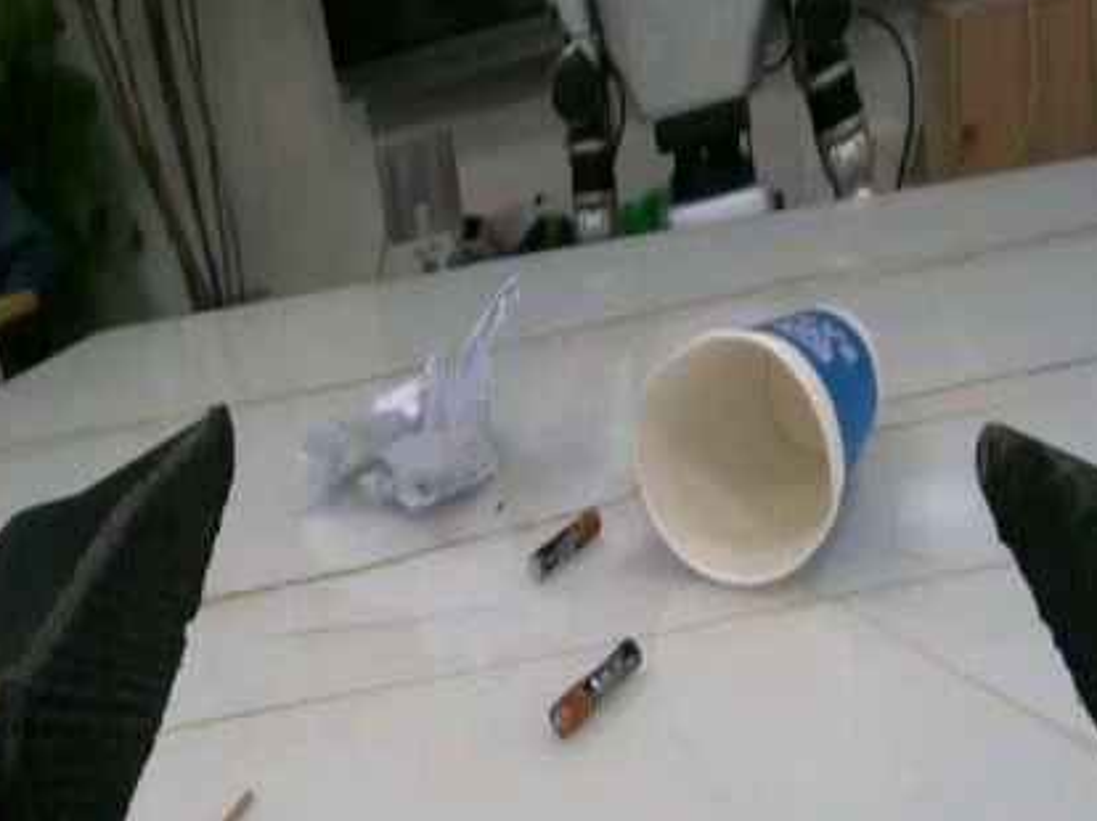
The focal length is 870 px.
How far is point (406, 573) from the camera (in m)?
0.457
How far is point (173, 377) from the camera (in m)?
0.927
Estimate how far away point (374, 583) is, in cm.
45.8
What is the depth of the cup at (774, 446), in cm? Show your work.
Physical span ≈ 9.9 cm
Edge pixels: (637, 446), (865, 446)
Span in the image = 865 - 637 = 228 px
Distance = focal length * physical span / span in the image = 870 * 9.9 / 228 = 37.8 cm
